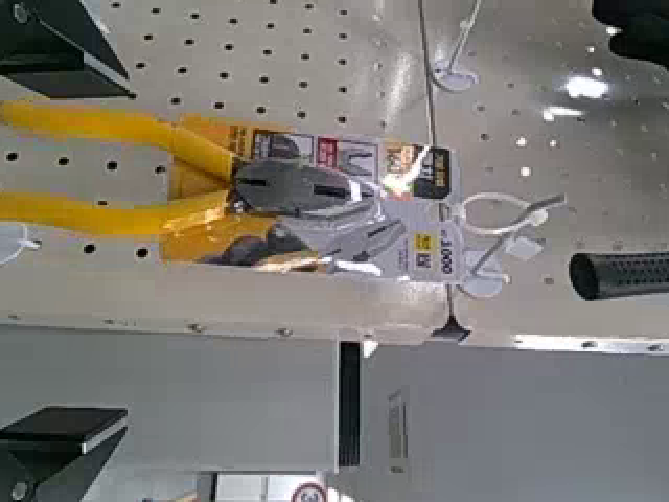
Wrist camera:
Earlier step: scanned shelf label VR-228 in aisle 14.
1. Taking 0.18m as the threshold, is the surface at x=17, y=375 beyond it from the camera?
yes
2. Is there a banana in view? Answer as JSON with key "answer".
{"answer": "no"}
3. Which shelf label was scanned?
The scanned shelf label was VR-228.
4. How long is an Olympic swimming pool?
50 metres
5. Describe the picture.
A tool is hanging in its packaging from a hook on a light-coloured board full of holes, with black gripper parts at the image edges.
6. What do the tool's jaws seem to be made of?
Dark metal
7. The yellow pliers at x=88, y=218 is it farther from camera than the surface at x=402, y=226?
no
